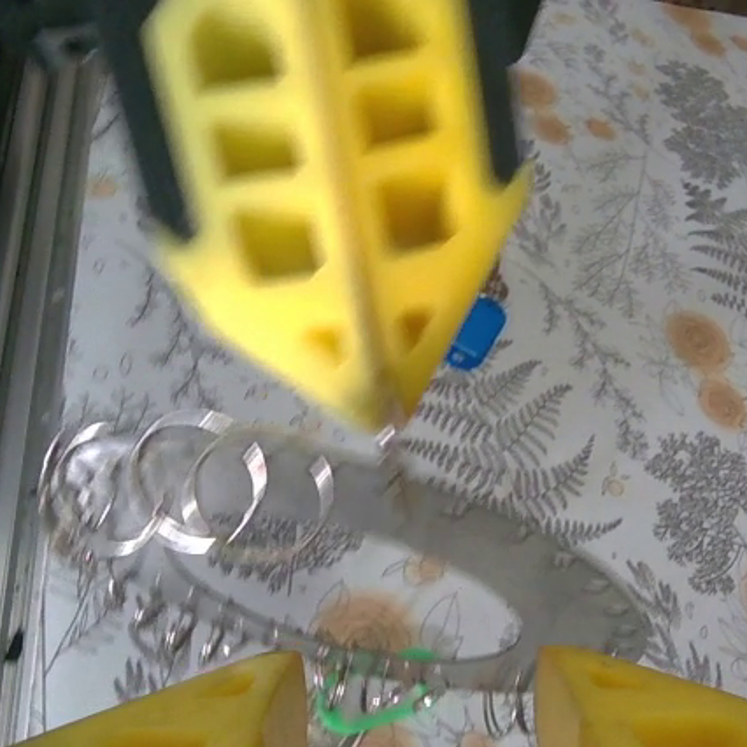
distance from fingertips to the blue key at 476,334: 261 mm
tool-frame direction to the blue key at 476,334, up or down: down
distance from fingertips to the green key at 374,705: 170 mm
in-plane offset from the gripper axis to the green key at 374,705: left by 15 mm, then down by 128 mm
